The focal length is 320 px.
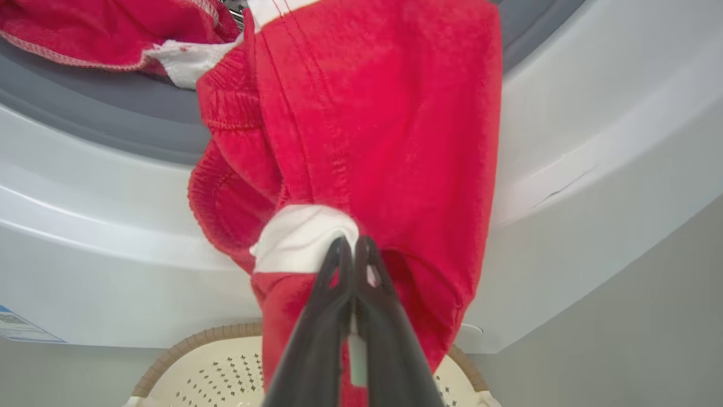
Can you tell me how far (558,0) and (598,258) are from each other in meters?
0.19

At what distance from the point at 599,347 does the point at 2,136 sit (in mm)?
672

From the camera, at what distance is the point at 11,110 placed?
5.64 inches

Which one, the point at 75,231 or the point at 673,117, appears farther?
the point at 75,231

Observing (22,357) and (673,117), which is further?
(22,357)

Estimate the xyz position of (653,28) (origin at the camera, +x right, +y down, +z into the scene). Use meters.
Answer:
(0.111, -0.066, 0.116)

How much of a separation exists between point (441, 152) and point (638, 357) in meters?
0.57

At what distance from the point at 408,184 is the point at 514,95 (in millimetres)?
64

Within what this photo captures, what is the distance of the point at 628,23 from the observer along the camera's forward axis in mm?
116

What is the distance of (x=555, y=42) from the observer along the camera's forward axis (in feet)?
0.41

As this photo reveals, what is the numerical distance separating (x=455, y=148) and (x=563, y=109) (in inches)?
2.33

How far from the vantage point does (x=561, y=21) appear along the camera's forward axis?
118 millimetres

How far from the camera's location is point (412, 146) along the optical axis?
131 mm

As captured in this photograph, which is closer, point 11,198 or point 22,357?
point 11,198

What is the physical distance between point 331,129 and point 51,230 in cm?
20.6

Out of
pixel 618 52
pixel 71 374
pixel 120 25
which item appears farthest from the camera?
pixel 71 374

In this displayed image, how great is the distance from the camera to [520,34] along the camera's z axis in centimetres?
12.3

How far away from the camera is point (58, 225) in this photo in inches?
7.66

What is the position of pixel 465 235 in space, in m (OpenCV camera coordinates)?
(0.042, 0.013, 0.133)

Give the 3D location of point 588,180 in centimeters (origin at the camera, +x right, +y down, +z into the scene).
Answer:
(11.6, -1.2, 16.4)

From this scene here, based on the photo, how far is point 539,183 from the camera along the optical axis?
168 millimetres

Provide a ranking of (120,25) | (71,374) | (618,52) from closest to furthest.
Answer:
(618,52) → (120,25) → (71,374)

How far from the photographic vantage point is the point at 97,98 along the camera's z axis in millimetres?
156
